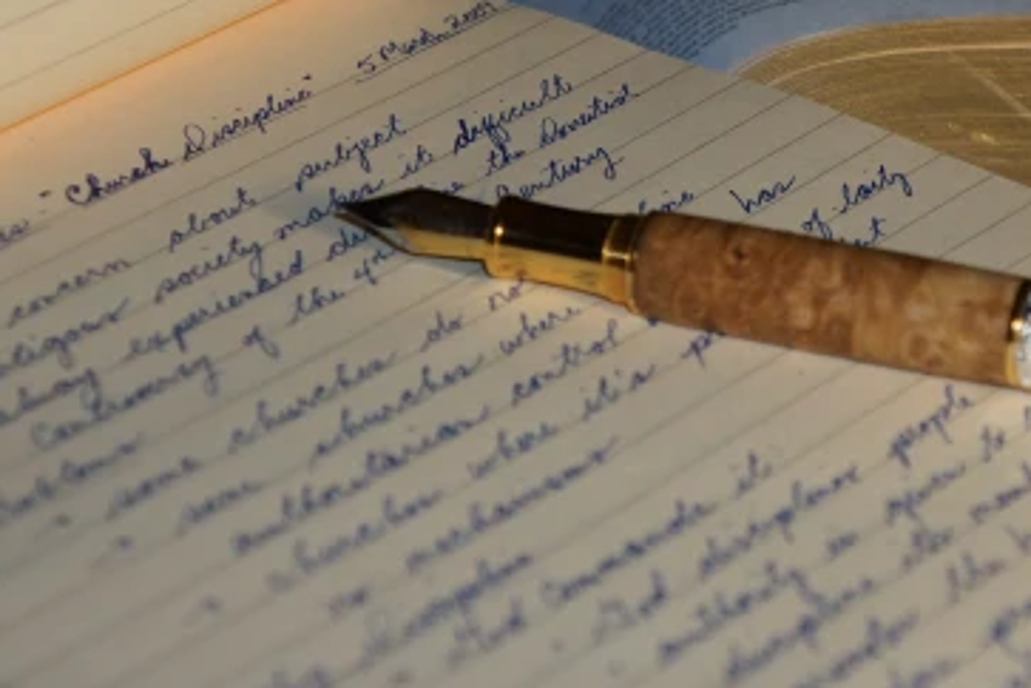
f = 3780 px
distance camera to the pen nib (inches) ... 18.2
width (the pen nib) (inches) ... 0.3
